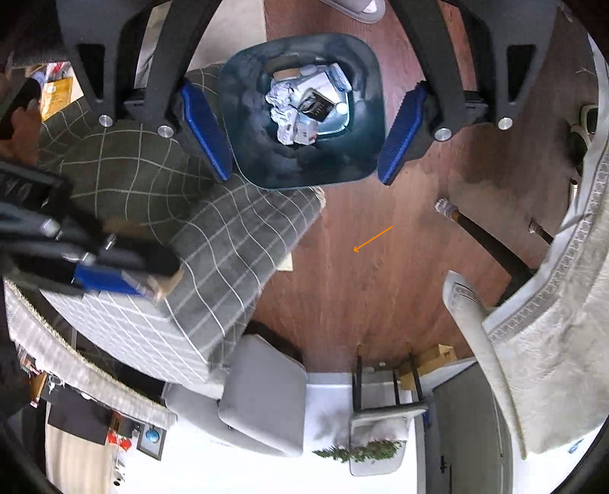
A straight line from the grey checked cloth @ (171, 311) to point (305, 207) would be 12.1 inches long.
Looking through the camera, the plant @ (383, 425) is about 36.3 inches away.
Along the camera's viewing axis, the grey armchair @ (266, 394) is 33.7 inches out.
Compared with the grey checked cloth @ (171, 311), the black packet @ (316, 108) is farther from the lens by 11.6 inches.
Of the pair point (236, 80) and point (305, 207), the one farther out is point (305, 207).
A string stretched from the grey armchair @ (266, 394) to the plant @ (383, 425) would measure 26.7 inches.
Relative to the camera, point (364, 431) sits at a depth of 40.0 inches.
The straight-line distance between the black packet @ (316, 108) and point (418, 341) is 51.4 inches.
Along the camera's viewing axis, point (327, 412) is 50.4 inches out.
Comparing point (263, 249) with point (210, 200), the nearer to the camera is point (210, 200).
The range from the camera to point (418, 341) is 46.5 inches.
